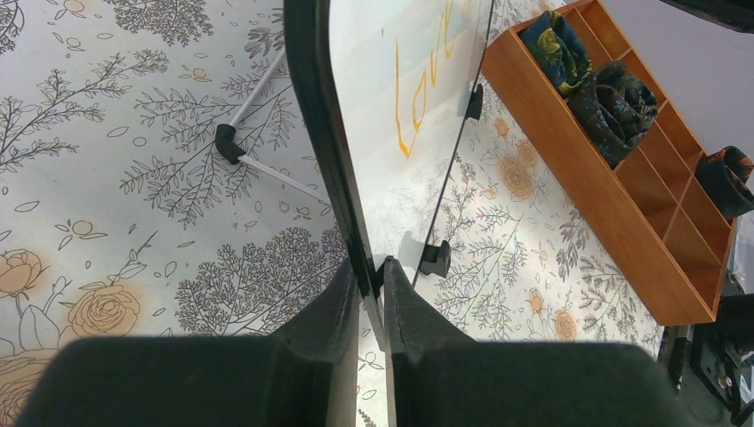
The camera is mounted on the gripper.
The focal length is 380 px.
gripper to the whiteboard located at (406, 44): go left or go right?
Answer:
right
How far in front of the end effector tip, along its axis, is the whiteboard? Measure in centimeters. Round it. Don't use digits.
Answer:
three centimetres
